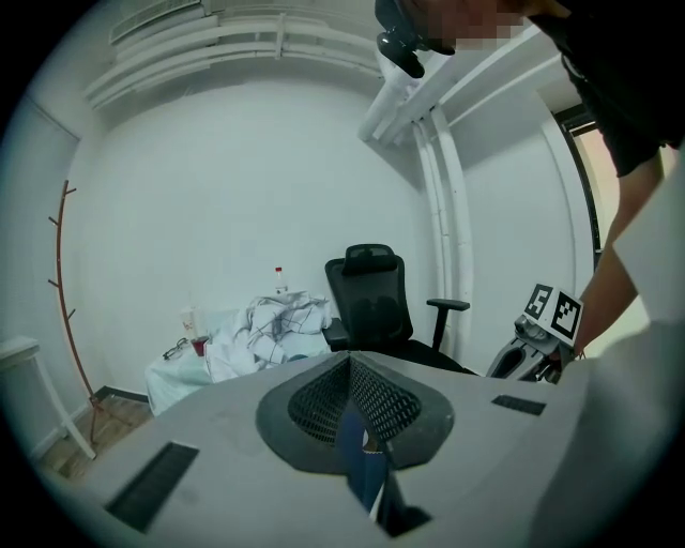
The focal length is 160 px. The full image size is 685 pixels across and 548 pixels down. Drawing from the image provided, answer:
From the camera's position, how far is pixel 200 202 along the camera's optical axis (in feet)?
2.375

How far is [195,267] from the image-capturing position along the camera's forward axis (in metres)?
0.733

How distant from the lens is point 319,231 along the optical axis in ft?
3.169

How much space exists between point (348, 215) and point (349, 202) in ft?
0.305

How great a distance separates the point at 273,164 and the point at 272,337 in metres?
1.007

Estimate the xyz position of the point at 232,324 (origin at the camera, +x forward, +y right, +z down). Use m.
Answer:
(0.429, -0.338, 0.156)

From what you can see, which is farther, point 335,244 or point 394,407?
point 335,244

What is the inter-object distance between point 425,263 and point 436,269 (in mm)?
249

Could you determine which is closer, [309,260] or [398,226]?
[309,260]

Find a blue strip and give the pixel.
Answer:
(359, 461)

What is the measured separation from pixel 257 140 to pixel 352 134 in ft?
2.314

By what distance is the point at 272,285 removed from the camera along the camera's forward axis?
886mm

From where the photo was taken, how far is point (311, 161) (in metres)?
0.936

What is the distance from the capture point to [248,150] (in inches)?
31.40

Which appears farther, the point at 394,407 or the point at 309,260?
the point at 309,260

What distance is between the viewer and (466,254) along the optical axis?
73.8 cm

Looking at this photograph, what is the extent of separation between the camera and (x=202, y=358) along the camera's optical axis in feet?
1.146

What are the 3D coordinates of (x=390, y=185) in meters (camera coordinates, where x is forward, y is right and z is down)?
(1.137, 0.364, -0.688)
